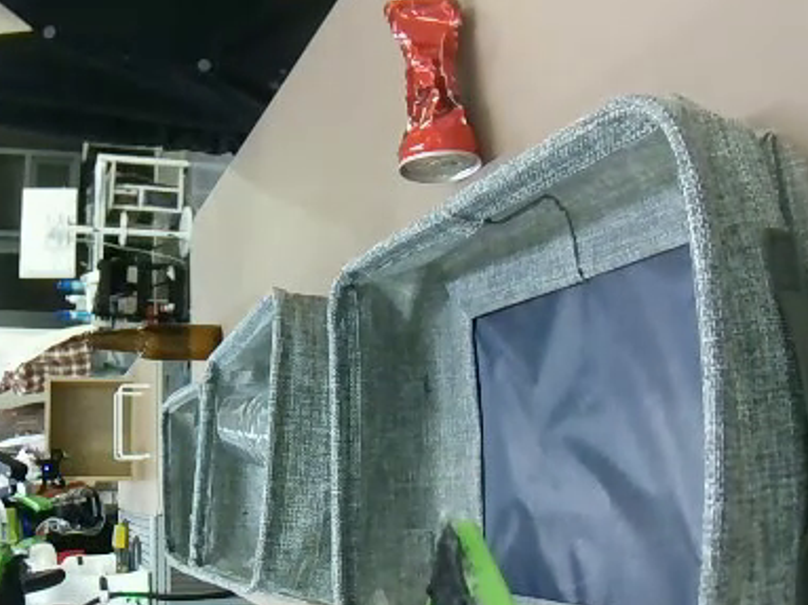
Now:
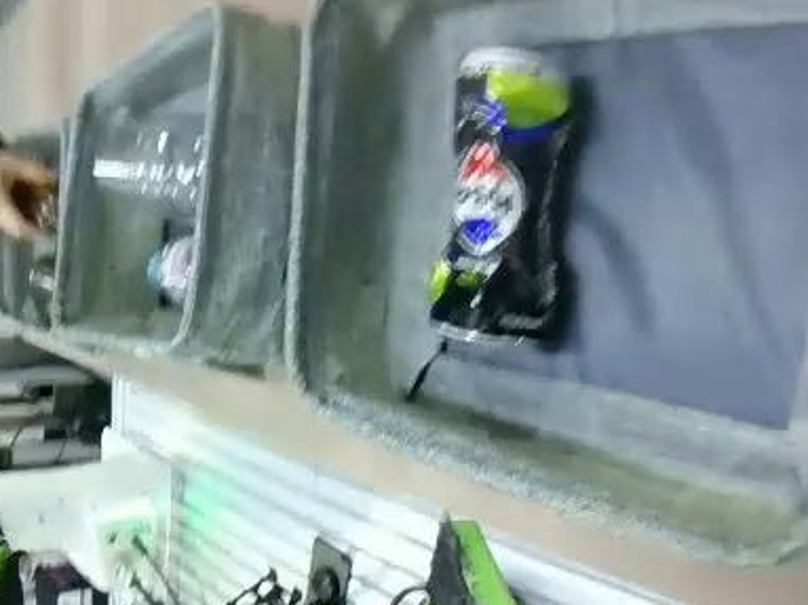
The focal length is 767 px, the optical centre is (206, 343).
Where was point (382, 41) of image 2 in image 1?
[405, 313]
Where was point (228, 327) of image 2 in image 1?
[299, 571]
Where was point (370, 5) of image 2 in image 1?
[385, 285]
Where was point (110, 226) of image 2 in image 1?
[242, 478]
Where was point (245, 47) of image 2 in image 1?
[302, 327]
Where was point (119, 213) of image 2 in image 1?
[248, 466]
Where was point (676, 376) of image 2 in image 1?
[648, 593]
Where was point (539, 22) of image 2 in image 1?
[522, 275]
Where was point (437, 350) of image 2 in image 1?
hidden
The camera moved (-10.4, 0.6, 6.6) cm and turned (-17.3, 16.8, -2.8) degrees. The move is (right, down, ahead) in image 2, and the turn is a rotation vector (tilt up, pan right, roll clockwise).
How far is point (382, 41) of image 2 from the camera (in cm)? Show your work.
Same point in image 1: (405, 313)
Lens distortion: too large to triangulate
Estimated depth: about 38.9 cm
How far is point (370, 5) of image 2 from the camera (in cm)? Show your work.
Same point in image 1: (385, 285)
Lens distortion: too large to triangulate
Estimated depth: about 36.7 cm
